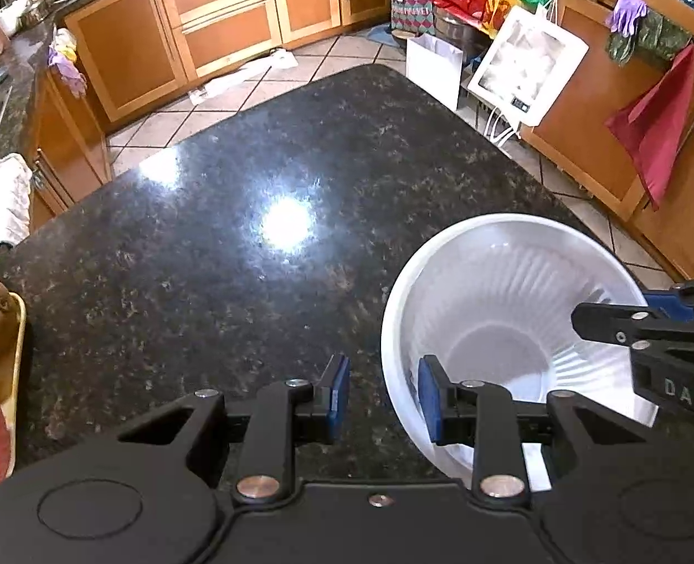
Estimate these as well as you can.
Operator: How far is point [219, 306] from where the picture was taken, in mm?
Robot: 246 millimeters.
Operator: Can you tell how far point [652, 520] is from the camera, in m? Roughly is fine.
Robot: 0.04 meters.
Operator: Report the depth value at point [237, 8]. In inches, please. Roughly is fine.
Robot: 73 inches.
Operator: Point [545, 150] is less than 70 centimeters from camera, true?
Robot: No.
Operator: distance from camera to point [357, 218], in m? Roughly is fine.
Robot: 0.27 meters.
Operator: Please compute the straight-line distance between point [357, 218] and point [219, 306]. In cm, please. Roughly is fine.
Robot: 11 centimeters.
